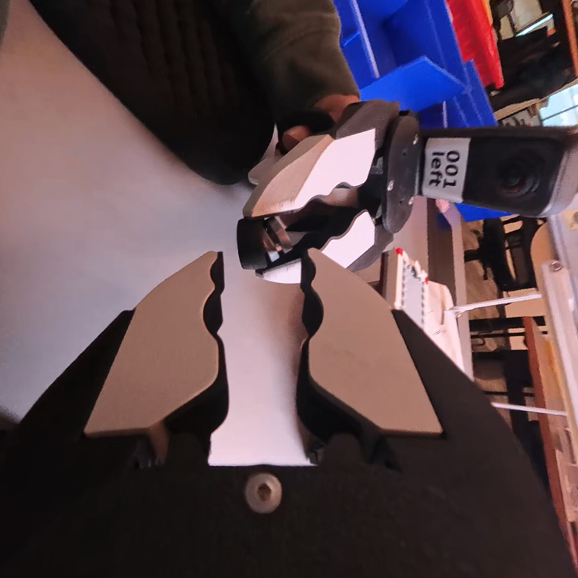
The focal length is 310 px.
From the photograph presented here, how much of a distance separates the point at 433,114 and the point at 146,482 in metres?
0.77

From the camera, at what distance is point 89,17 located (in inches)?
6.30

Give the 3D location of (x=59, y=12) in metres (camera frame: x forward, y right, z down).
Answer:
(0.155, -0.129, -0.154)

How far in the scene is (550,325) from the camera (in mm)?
402

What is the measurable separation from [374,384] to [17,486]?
71 millimetres

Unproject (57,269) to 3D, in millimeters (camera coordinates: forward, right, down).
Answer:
(149, -120, -10)

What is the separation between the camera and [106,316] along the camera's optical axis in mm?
164

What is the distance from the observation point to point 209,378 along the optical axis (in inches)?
2.83

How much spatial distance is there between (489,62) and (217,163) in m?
0.82

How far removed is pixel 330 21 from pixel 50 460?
0.30 meters

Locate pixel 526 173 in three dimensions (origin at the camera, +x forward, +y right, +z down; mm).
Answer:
(172, 123, -62)

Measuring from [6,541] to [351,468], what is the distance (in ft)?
0.18

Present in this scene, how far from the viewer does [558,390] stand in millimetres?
1578

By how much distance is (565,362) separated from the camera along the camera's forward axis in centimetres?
38.1

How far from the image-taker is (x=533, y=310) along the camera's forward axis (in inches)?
142.87

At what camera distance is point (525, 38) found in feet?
8.90

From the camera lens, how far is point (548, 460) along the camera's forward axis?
131.8 cm

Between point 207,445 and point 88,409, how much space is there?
148mm
